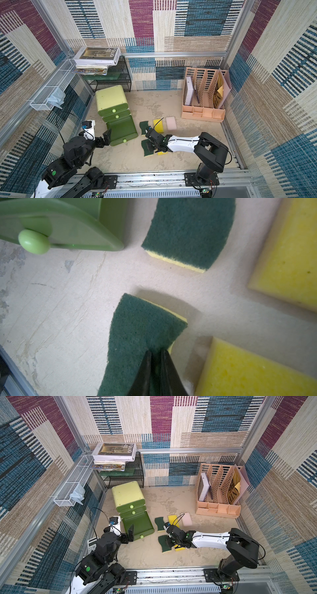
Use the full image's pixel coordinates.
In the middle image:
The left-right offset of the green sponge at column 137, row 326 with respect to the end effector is 0.019 m to the left.
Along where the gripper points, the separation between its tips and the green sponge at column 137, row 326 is 0.019 m.
